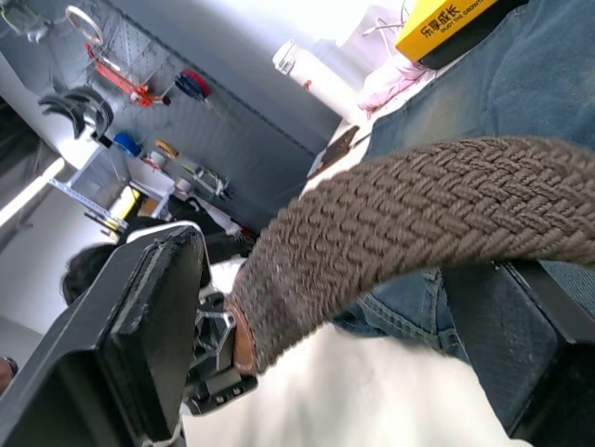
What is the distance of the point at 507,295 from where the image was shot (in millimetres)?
68

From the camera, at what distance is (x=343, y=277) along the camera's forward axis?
0.077 m

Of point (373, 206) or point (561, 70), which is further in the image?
point (561, 70)

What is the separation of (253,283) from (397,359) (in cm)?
23.1

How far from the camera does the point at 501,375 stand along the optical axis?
0.229 feet

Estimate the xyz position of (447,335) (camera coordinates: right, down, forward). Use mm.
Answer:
(96, 75, 226)

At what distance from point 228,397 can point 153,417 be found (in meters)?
0.189

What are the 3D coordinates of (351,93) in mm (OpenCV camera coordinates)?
(124, -268, 800)

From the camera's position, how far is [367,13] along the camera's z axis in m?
0.689

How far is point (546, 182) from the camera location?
0.229 ft

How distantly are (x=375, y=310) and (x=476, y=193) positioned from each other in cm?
24.5

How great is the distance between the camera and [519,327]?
0.065 metres

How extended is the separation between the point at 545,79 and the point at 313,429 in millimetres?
364

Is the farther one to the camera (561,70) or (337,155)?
(337,155)

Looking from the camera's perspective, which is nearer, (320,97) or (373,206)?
(373,206)

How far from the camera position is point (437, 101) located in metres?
0.496

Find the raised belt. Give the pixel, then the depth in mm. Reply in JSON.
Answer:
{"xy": [418, 204], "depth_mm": 73}

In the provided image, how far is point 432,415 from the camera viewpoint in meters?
0.224
